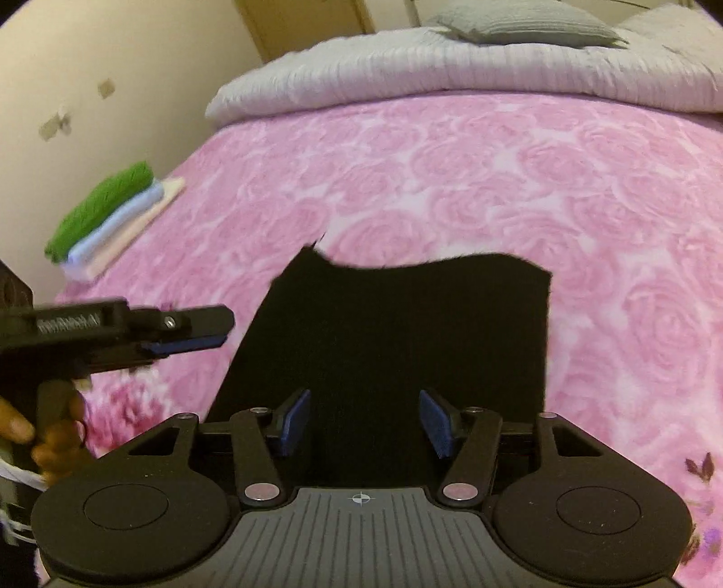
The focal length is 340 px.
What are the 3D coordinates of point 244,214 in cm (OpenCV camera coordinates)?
(-18.7, -15.6, 49.3)

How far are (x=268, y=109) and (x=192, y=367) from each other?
0.824 meters

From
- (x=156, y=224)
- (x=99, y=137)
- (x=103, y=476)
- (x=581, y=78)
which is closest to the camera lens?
(x=103, y=476)

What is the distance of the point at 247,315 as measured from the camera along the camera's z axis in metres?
0.331

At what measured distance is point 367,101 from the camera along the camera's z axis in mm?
695

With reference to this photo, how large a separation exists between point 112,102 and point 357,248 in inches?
70.60

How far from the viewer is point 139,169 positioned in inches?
22.24

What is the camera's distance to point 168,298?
397 mm

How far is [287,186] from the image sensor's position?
1.691 ft

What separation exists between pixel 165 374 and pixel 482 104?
674 millimetres

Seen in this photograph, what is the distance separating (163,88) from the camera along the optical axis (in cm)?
133.0

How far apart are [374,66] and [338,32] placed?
5.168 ft

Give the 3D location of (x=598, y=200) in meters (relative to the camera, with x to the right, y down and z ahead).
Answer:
(0.273, -0.130, 0.300)

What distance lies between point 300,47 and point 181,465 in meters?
2.513

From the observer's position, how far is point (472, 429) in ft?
0.269

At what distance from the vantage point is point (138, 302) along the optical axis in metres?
0.416

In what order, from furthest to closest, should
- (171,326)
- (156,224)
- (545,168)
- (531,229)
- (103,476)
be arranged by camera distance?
(156,224) > (545,168) > (531,229) > (171,326) > (103,476)

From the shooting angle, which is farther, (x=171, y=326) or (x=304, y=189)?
(x=304, y=189)

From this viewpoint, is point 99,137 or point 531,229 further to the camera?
point 99,137

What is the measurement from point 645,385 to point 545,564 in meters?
0.216

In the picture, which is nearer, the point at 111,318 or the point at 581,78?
the point at 111,318

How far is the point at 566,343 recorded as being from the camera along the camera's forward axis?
211mm

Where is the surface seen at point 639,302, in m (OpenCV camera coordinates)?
(0.231, -0.009, 0.209)
